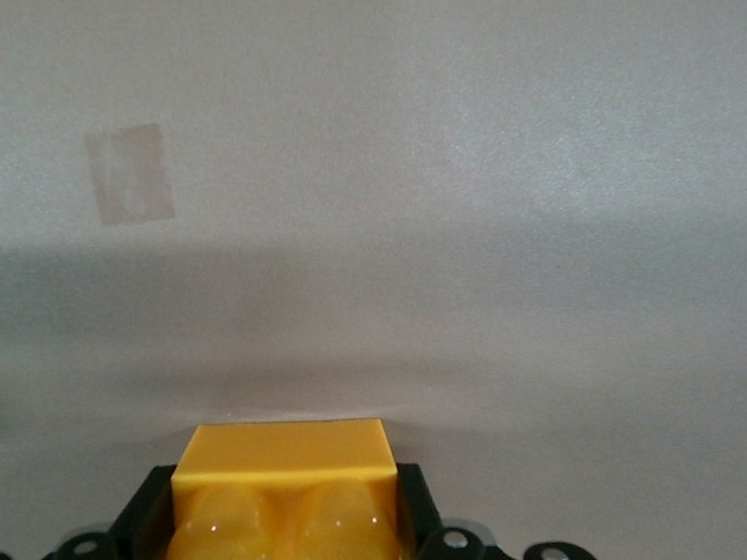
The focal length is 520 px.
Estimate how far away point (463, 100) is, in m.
0.165
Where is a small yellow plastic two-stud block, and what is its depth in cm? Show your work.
Location: (272, 498)
Opposite edges: (174, 515), (395, 510)
Apparent size = sqrt((395 - 174)^2 + (515 - 510)^2) = 221 px
True size: about 6.0 cm
Distance from the camera = focal length * true size / apparent size = 520 * 6.0 / 221 = 14.1 cm
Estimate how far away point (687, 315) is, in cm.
17.8
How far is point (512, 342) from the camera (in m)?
0.176
